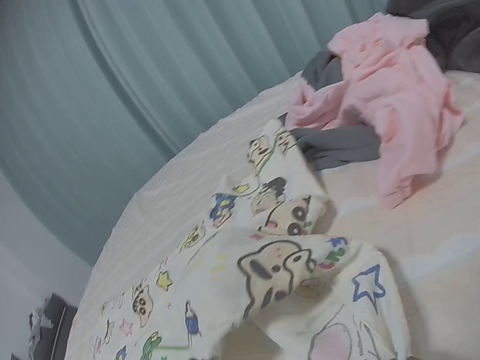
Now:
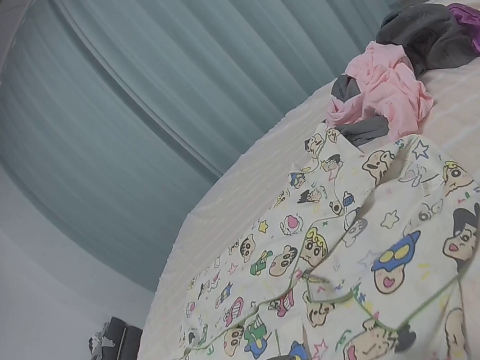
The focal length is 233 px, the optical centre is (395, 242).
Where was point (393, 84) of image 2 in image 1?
[403, 74]
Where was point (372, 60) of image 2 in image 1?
[373, 32]
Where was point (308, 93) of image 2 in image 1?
[291, 74]
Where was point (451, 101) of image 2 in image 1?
out of view
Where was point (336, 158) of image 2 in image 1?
[279, 185]
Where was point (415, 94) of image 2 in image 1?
[438, 102]
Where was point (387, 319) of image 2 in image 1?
out of view
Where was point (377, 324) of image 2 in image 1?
out of view
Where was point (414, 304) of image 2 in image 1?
out of view
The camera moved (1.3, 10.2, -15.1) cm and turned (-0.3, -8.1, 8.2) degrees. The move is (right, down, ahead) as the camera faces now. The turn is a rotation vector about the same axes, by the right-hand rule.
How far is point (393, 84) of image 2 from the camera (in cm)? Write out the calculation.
Same point in image 1: (403, 74)
Lens distortion: too large to triangulate
Estimated depth ~ 32.4 cm
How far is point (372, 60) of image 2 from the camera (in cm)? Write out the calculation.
Same point in image 1: (373, 32)
Lens distortion: too large to triangulate
Estimated depth ~ 36.7 cm
